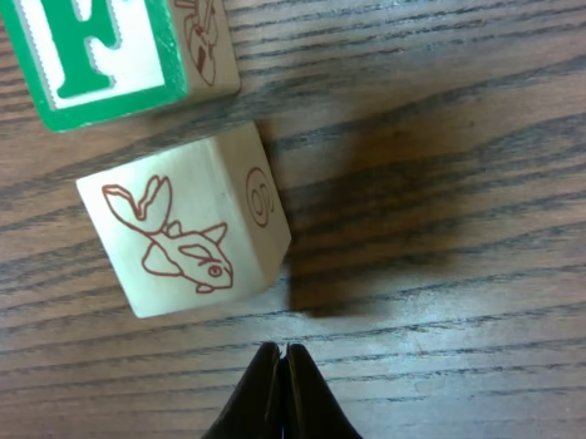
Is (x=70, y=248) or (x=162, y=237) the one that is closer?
(x=162, y=237)

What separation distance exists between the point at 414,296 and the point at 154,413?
0.09 meters

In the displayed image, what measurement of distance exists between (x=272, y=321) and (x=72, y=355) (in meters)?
0.07

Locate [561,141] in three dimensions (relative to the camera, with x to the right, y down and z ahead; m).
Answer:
(0.057, -0.017, 0.087)

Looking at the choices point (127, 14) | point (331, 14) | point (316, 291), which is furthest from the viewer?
point (316, 291)

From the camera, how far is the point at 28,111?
104mm

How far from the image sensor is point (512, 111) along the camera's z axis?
87mm

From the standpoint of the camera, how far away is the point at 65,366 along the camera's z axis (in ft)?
0.43

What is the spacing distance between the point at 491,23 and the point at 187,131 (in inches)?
2.78

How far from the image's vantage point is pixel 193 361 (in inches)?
4.79

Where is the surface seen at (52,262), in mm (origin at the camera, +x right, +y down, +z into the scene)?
(-72, 13, 119)

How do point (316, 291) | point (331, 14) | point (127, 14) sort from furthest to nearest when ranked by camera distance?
point (316, 291) > point (331, 14) > point (127, 14)

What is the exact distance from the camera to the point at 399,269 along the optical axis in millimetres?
102

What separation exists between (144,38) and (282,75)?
0.04m

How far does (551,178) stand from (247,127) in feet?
0.22

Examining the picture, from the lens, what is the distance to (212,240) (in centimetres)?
7.4

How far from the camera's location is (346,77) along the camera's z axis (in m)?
0.09

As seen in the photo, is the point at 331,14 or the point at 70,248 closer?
the point at 331,14

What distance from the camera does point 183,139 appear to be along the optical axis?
10.0cm

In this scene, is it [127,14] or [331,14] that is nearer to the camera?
[127,14]

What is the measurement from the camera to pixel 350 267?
10.4 cm

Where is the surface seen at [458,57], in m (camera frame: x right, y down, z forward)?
(0.035, -0.034, 0.085)

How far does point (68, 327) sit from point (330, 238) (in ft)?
0.29
